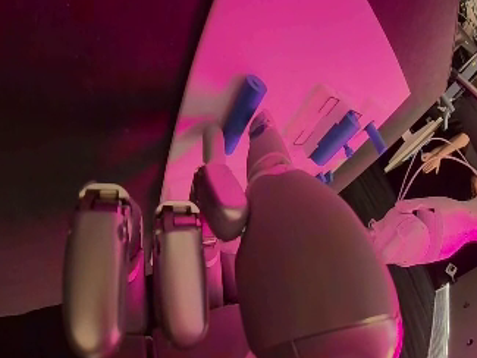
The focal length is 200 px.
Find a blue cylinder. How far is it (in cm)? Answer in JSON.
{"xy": [347, 128], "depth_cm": 18.1}
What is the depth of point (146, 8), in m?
0.062
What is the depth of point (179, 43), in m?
0.083
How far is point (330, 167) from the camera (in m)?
0.361
